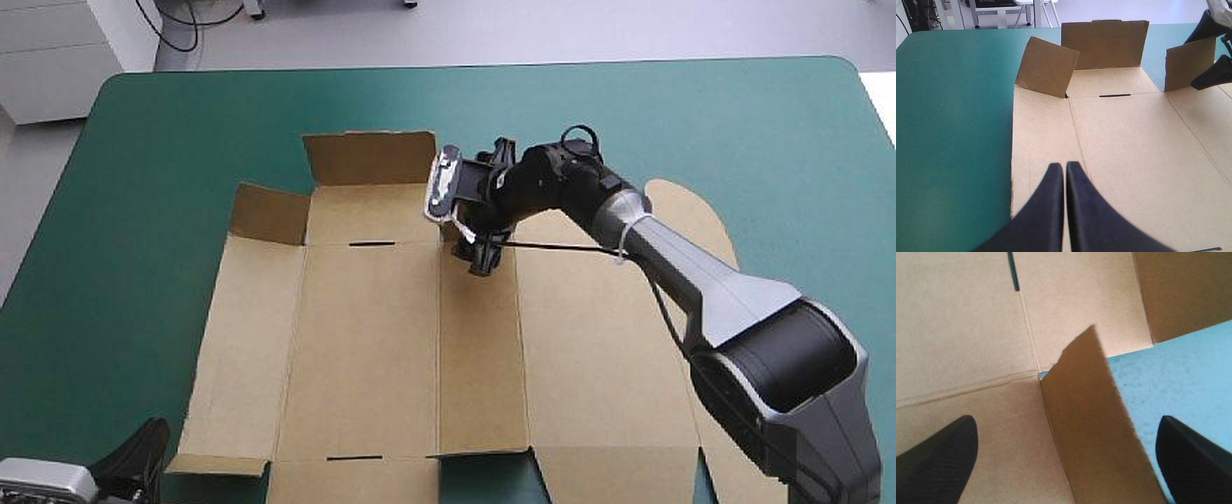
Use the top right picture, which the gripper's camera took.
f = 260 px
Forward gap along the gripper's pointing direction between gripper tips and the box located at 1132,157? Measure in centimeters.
~22.0 centimeters.
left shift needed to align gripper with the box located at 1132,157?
Nope.
